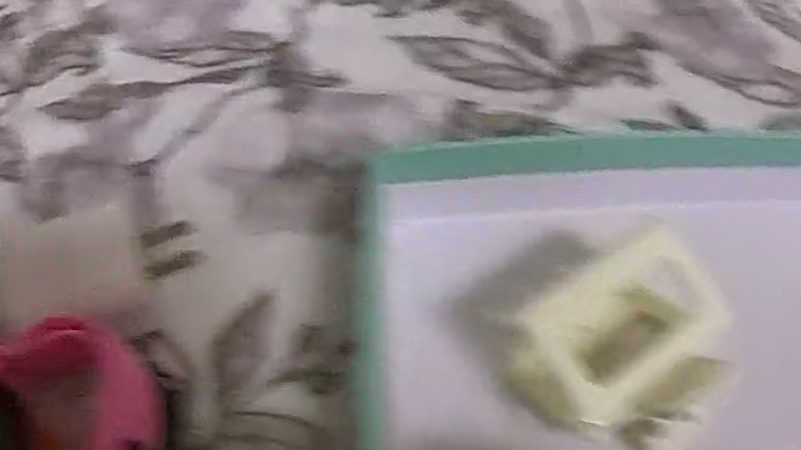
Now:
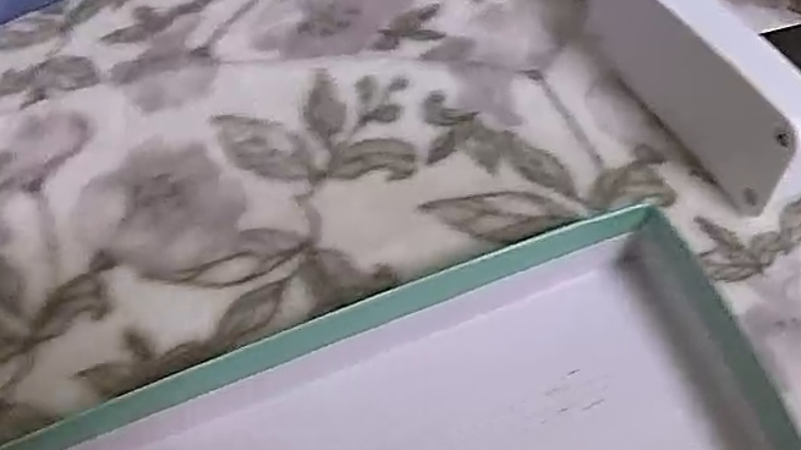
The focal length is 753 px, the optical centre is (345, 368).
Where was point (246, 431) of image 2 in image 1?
[800, 220]
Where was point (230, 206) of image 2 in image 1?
[759, 43]
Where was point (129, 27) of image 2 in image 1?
out of view
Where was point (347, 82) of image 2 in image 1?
out of view
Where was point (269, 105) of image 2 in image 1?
out of view
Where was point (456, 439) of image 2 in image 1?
out of view
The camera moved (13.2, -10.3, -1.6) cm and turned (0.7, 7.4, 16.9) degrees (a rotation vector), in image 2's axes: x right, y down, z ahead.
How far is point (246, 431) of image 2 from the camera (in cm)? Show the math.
Same point in image 1: (800, 220)
Lens distortion: too large to triangulate
Estimated depth: about 24.1 cm
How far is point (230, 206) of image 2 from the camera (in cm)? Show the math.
Same point in image 1: (759, 43)
Lens distortion: too large to triangulate
Estimated depth: about 28.1 cm
